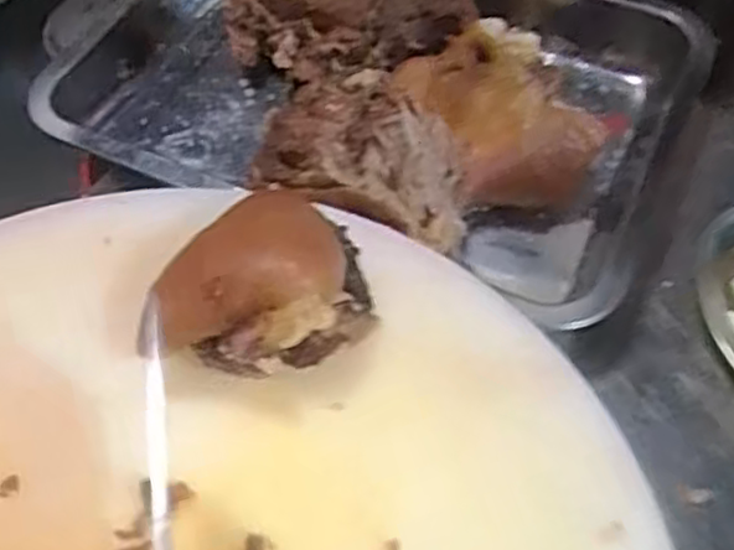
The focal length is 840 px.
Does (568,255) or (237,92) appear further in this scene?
(237,92)

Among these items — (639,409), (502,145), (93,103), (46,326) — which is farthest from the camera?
(93,103)

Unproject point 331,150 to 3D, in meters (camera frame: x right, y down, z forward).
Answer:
(-0.018, -0.064, 0.437)

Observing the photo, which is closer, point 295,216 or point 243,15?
point 295,216

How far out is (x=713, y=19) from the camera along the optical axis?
1298mm

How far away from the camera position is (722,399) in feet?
1.42

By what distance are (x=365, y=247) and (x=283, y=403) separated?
0.08 m

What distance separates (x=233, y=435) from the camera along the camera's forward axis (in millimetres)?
325

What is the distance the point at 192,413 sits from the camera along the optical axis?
0.33 m

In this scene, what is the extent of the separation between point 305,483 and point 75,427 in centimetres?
9.4

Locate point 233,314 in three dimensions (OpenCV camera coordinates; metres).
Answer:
(-0.049, 0.014, 0.309)

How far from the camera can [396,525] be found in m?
0.30

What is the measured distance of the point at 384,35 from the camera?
54.0 cm

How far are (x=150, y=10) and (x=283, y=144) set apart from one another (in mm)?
187

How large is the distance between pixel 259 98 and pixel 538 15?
0.20 metres

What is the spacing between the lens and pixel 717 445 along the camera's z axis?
1.355 ft

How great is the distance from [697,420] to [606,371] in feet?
0.16

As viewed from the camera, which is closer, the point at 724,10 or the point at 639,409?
the point at 639,409

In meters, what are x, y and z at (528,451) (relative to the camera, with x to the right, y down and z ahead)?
(0.061, 0.067, 0.319)

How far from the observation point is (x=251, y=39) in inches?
21.76

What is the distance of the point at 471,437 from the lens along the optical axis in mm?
323

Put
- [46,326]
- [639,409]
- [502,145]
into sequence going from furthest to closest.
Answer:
1. [502,145]
2. [639,409]
3. [46,326]

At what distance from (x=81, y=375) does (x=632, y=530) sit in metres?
0.22
